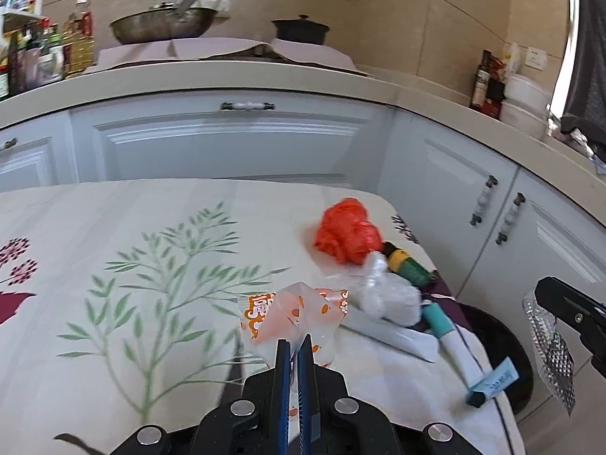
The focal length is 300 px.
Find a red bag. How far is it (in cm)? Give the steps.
Pixel: (347, 235)
Endpoints: (321, 250), (369, 221)
Apparent size = √((369 - 321)² + (250 - 221)²) = 56 px
True size ≈ 5.6 cm
Distance = focal length · true size / apparent size = 300 · 5.6 / 56 = 30.0 cm
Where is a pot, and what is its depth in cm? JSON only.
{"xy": [303, 29], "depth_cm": 68.2}
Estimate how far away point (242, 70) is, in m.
0.502
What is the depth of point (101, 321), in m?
0.198
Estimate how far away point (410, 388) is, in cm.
19.0
